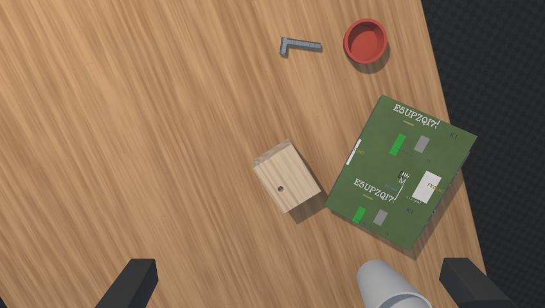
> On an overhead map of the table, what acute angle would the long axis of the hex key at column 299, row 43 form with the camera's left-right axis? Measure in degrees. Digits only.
7
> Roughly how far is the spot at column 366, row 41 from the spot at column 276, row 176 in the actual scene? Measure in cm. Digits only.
20.0
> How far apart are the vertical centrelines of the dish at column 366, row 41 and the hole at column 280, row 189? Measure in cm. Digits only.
20.1
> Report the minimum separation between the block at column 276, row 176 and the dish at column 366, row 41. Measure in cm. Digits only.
12.3
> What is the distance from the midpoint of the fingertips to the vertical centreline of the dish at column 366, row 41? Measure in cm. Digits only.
16.8
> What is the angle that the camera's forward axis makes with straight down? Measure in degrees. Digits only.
12
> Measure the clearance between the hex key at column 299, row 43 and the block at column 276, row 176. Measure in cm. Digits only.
10.4
